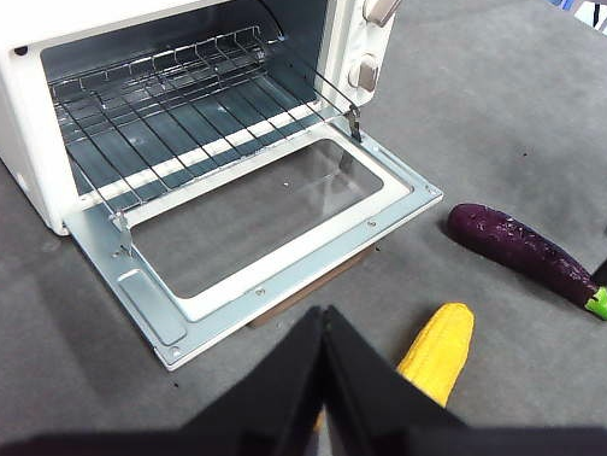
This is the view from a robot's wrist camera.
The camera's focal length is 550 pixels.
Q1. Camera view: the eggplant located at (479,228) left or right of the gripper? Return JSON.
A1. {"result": "right"}

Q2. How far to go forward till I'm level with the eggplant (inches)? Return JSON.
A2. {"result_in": 14.6}

